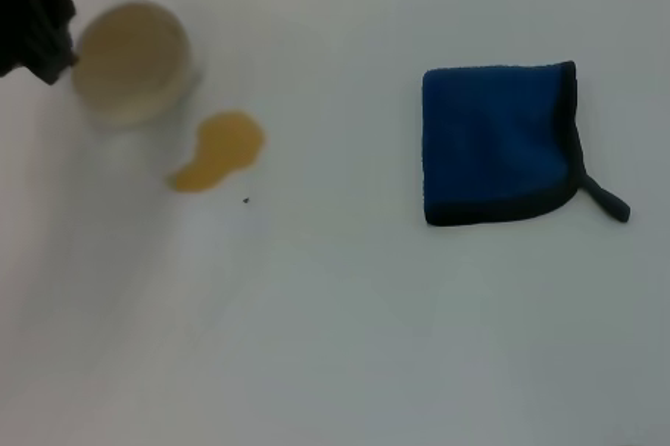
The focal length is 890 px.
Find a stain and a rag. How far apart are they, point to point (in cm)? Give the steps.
Stain: pixel (221, 149), depth: about 62.0 cm
Rag: pixel (496, 143), depth: about 59.6 cm
Difference across the image: about 18.9 cm
Depth difference = 62.0 - 59.6 = 2.4 cm
Total distance = sqrt(difference across the image^2 + depth difference^2) = sqrt(18.9^2 + 2.4^2) = 19.1 cm
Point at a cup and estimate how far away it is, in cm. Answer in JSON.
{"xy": [130, 53], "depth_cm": 63.2}
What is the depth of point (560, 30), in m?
0.659
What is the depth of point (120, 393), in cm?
52.8
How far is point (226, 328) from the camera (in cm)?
54.6
